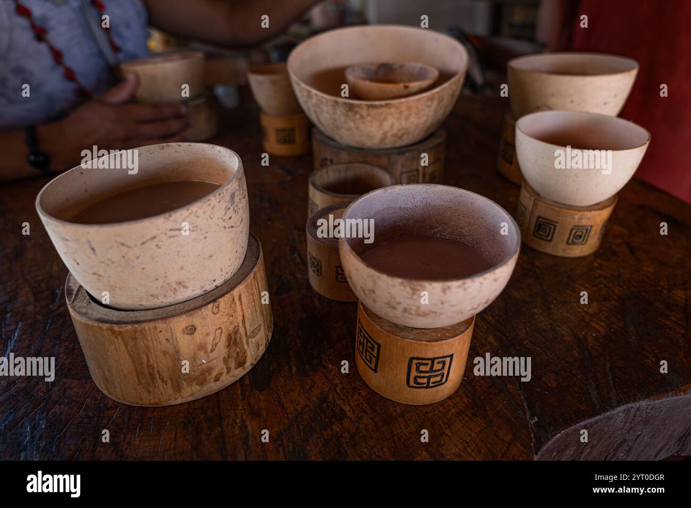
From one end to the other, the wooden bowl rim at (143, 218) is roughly 12.1 cm.
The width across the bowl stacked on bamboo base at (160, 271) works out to 12.7 cm.
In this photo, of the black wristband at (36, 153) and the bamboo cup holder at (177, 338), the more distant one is the black wristband.
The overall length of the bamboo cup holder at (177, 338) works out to 12.3 cm.
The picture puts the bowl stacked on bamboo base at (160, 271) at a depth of 32.9 cm.
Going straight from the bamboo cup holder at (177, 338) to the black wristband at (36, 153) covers 40.9 cm.
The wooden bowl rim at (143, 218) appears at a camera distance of 31.9 cm.
